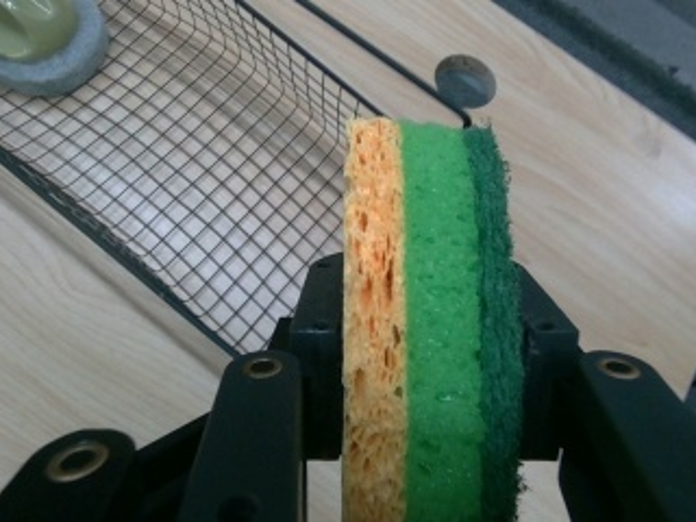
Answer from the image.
I'd like to know which is nearer the camera: the spot at pixel column 601, row 181 or the spot at pixel column 3, row 29. Reply in plain English. The spot at pixel column 3, row 29 is nearer.
Is the spot at pixel column 116, row 135 nearer to the camera than the spot at pixel column 481, row 329, or the other way round? Reply in plain English. It's the spot at pixel column 481, row 329.
Please report the distance between the lens and the spot at pixel column 684, row 346. Reply in plain English. About 12.2 in.
If I'm looking through this camera, how far away is the spot at pixel column 629, row 231? Reply in plain English. About 13.2 in from the camera.
